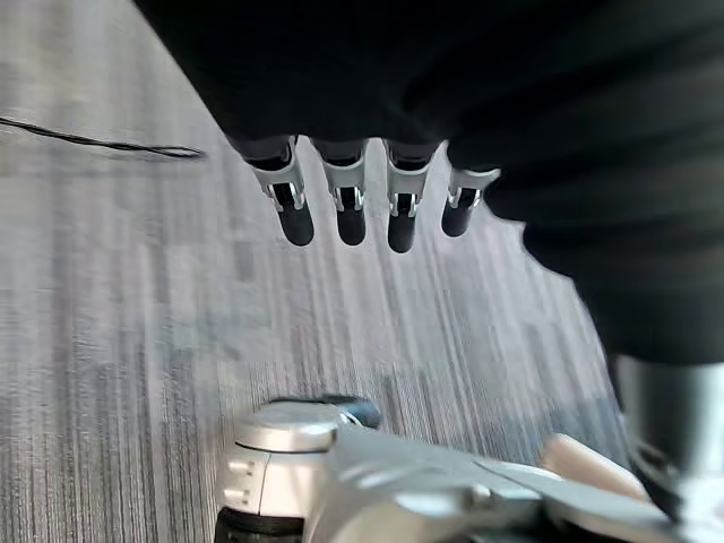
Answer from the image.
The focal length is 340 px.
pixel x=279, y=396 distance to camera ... 52.2 centimeters
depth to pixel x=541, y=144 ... 6.1 centimeters
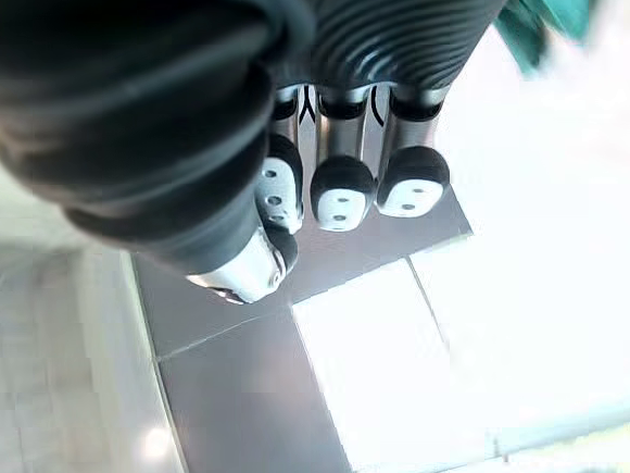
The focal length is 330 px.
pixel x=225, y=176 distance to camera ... 7.0 centimeters
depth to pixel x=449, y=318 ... 143.9 centimeters
